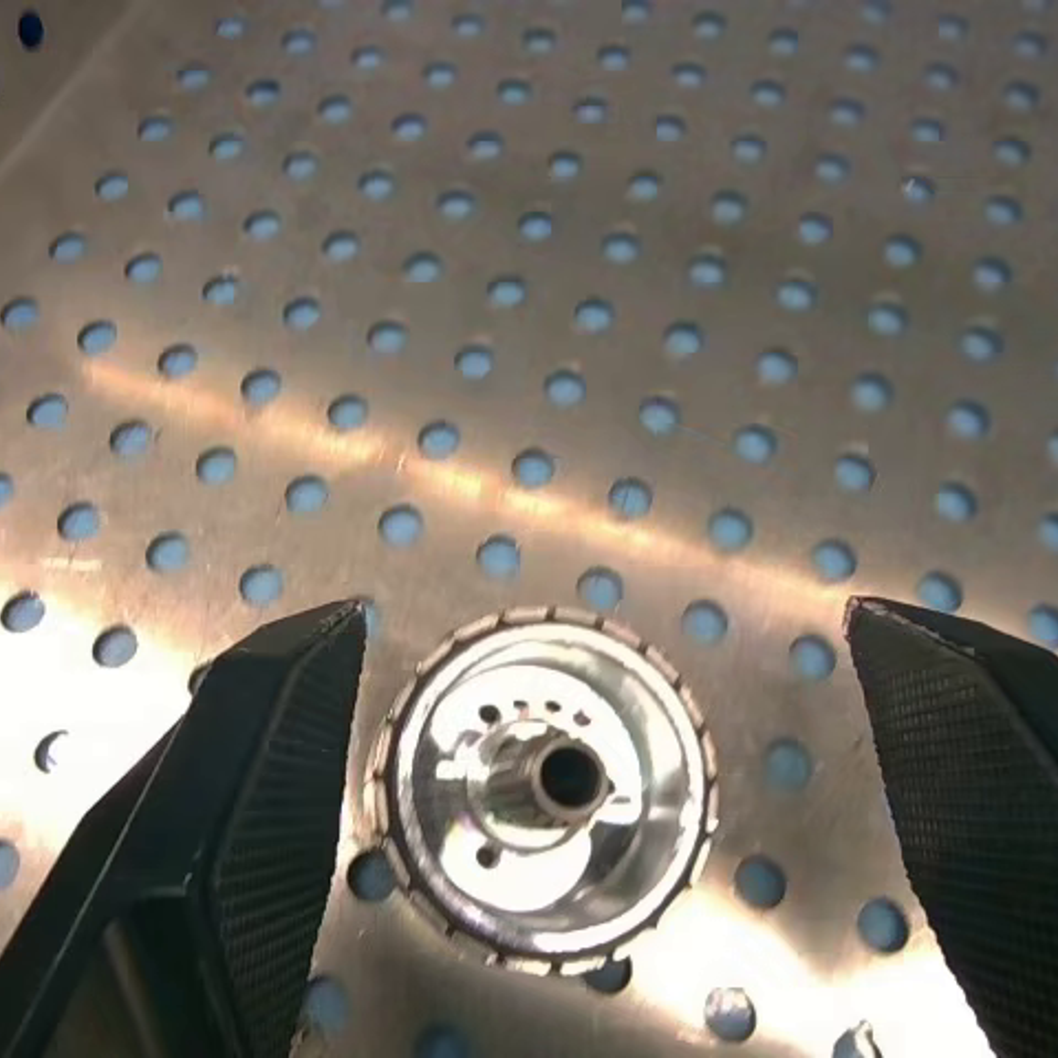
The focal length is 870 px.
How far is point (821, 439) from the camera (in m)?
0.14
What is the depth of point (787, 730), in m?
0.12
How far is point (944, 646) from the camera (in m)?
0.08
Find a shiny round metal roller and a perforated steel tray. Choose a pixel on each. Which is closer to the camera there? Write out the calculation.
Shiny round metal roller: pixel (549, 785), depth ≈ 11.3 cm
Perforated steel tray: pixel (693, 331), depth ≈ 15.1 cm
Compare the depths: 11.3 < 15.1
Closer: shiny round metal roller
